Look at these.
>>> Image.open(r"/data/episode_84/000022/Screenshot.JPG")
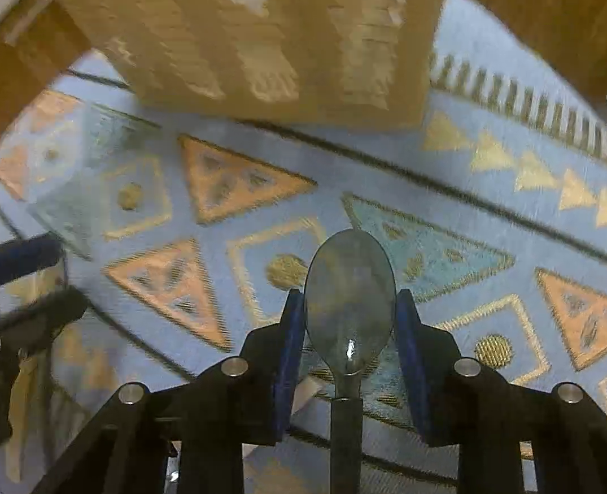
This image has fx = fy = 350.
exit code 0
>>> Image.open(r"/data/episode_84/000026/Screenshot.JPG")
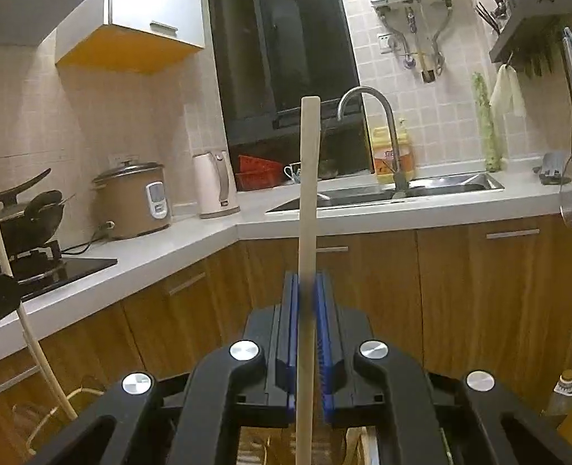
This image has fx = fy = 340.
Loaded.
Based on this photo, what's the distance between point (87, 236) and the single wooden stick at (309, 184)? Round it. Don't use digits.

fifty inches

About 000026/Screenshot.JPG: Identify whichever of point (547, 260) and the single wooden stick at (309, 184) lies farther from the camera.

point (547, 260)

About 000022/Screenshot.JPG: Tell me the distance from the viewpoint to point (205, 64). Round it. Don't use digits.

six inches

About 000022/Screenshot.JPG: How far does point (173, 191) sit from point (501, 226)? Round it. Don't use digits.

seven inches

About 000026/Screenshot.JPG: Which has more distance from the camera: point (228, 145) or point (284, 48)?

point (228, 145)

